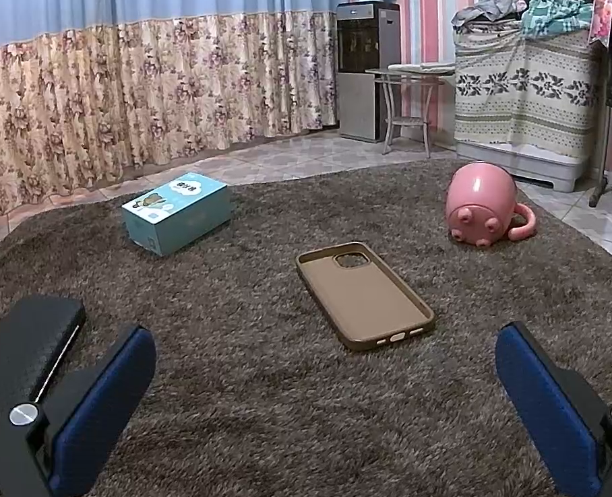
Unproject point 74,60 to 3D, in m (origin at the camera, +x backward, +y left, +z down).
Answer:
(-1.883, 1.308, -1.012)

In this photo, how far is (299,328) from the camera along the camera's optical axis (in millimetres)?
331

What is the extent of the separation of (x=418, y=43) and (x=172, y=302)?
2905 mm

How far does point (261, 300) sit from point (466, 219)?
0.722 feet

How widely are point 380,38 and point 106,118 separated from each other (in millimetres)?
1896

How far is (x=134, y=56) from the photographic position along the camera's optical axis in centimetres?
214.7

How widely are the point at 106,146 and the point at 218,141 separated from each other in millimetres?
804

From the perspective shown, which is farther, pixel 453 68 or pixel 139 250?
pixel 453 68

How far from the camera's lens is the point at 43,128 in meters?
1.923

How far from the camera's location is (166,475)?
0.209 m

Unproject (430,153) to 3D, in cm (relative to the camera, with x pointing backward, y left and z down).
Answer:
(-253.7, -79.7, -60.5)

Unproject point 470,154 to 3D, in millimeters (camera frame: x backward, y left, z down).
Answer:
(-2220, -948, -531)

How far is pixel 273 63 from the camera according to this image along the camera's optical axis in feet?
9.002

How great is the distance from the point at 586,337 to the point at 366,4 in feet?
9.427

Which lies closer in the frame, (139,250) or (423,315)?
(423,315)

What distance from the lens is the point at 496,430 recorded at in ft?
0.716

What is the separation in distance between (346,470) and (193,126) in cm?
266.8

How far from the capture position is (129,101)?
223.8cm

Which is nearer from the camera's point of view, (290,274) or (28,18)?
(290,274)

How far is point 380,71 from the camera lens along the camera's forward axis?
2543 millimetres

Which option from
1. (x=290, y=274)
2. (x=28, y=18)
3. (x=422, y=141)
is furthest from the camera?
(x=422, y=141)

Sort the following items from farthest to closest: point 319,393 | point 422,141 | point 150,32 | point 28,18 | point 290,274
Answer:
point 422,141
point 150,32
point 28,18
point 290,274
point 319,393

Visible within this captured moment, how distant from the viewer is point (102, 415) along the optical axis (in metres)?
0.076
